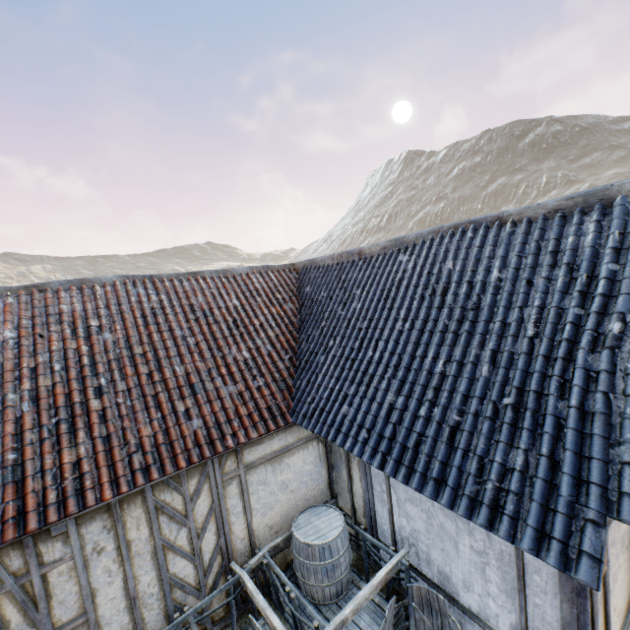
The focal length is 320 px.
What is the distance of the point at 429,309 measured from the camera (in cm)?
480

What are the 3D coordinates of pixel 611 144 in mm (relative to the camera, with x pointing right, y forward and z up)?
(66248, 70312, 38123)

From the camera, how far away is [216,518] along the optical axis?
5.10 metres

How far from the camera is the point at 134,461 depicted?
446cm

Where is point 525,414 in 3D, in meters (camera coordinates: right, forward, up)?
(2.11, 3.16, -1.00)

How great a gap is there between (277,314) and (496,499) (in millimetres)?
5625

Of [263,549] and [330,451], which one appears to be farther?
[330,451]

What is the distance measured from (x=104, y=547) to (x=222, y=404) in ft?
7.76

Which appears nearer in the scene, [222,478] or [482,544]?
[482,544]

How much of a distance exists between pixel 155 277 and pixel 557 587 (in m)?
8.14

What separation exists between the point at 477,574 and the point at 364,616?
2.08 metres

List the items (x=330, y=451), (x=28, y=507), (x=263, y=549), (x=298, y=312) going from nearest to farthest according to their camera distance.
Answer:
(x=28, y=507), (x=263, y=549), (x=330, y=451), (x=298, y=312)

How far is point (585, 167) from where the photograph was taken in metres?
68.8

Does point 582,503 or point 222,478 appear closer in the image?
point 582,503

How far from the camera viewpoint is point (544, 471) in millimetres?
2809

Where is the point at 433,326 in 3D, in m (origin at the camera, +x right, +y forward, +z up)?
(1.72, 4.57, -0.16)

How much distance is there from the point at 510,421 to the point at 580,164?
94.5 metres

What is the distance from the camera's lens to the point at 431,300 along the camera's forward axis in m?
4.84

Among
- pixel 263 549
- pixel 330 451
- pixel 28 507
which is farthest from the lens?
pixel 330 451

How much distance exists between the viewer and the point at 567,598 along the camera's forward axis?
10.7 ft

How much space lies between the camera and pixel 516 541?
2.73m

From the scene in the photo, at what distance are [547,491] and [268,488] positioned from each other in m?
4.38

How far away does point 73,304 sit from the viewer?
19.5ft
